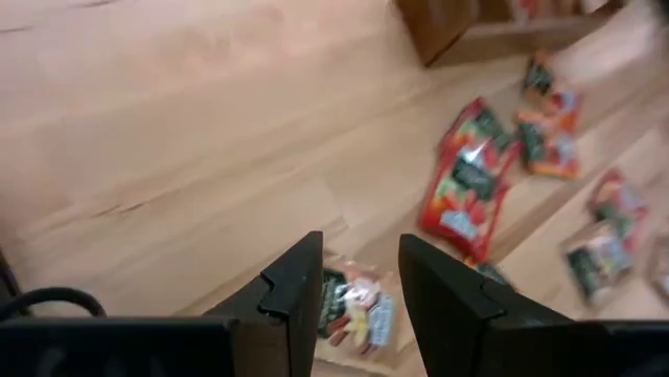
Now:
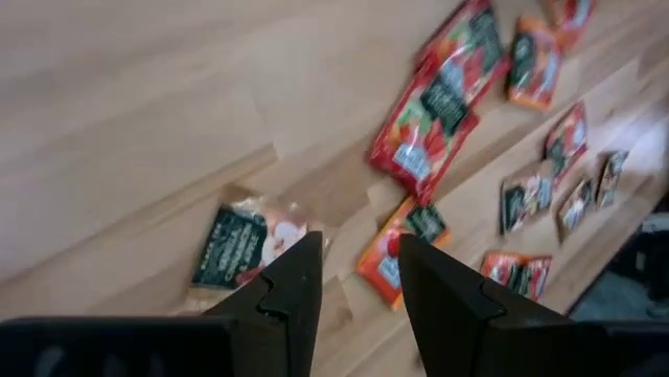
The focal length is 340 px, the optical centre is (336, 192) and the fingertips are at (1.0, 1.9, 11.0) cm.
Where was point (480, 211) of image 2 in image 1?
[548, 273]
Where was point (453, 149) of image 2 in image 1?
[494, 214]
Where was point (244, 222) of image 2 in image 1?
[329, 276]
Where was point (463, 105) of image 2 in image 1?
[491, 178]
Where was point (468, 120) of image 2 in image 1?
[501, 190]
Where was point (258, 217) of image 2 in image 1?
[339, 272]
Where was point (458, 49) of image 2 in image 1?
[471, 139]
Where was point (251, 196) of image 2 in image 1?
[332, 255]
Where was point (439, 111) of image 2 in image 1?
[471, 184]
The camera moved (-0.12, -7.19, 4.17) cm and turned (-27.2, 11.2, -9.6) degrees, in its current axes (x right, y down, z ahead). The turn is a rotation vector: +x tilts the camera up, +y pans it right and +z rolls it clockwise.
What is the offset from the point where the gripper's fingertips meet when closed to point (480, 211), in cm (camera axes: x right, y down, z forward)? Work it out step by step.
In image 1: (548, 273)
Lens distortion: small
With the camera's turn undone = (548, 273) rotated by (27.2, -11.2, 9.6) degrees = (460, 135)
Shift in y = 135 - 211 = -76 px
Pixels from centre = 135 - 192 = -57 px
Depth = (focal length · move down - pixels from centre · move ahead) / shift = (340 · (-7.19) - (-57) · 4.17) / (-76) = (-2444.6 - (-237.69)) / (-76) = -2206.91 / (-76) = 29.0 cm
Right of the camera = (x - centre x) · depth / focal length = (480 - 336) · 29.0 / 340 = 12.3 cm
Down from the camera = (y - centre y) · depth / focal length = (211 - 192) · 29.0 / 340 = 1.6 cm
From the fingertips = (right, down, depth) - fingertips = (12.3, 1.6, 29.0) - (1.0, 1.9, 11.0) = (11.3, -0.3, 18.0) cm
Would the fingertips close on that exact spot? no
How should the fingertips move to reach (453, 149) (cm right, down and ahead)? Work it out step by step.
In image 1: (494, 214)
Lens distortion: small
With the camera's turn undone = (494, 214) rotated by (27.2, -11.2, 9.6) degrees = (434, 71)
Shift in y = 71 - 149 = -78 px
Pixels from centre = 71 - 192 = -121 px
Depth = (focal length · move down - pixels from centre · move ahead) / shift = (340 · (-7.19) - (-121) · 4.17) / (-78) = (-2444.6 - (-504.57)) / (-78) = -1940.03 / (-78) = 24.9 cm
Right of the camera = (x - centre x) · depth / focal length = (453 - 336) · 24.9 / 340 = 8.6 cm
Down from the camera = (y - centre y) · depth / focal length = (149 - 192) · 24.9 / 340 = -3.1 cm
From the fingertips = (right, down, depth) - fingertips = (8.6, -3.1, 24.9) - (1.0, 1.9, 11.0) = (7.6, -5.0, 13.9) cm
Would the fingertips close on that exact spot? no
